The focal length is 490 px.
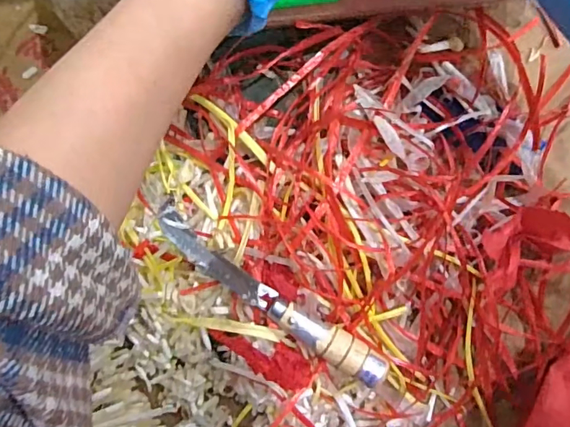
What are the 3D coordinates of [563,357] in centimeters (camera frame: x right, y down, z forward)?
(20.6, 10.6, 35.9)

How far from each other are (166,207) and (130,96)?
0.160 metres

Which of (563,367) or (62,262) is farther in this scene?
(563,367)

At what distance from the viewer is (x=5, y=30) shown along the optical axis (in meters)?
0.389

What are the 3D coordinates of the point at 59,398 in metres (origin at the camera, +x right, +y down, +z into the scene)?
(-0.096, 0.079, 0.205)

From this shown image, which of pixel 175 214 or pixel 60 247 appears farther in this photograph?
pixel 175 214

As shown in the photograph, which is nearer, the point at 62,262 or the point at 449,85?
the point at 62,262

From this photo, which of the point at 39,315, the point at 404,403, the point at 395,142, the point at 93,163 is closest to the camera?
the point at 39,315

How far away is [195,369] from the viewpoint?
38.6 centimetres

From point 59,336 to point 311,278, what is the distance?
0.627 feet

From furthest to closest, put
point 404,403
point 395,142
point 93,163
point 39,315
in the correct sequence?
point 404,403, point 395,142, point 93,163, point 39,315

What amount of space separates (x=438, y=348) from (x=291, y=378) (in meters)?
0.114

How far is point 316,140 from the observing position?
351 mm

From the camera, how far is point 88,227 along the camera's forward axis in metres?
0.206

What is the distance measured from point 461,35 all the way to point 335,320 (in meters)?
0.232

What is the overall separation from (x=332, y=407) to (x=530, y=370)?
150mm

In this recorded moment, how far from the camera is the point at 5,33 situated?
15.35 inches

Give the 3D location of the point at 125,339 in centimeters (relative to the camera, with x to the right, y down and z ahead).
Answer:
(-13.1, 10.3, 39.8)

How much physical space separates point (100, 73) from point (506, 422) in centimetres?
35.7

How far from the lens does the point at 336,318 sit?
366 mm

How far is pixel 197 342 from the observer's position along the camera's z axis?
382 mm

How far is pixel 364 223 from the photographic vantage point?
1.123 ft

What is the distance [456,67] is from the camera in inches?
14.35
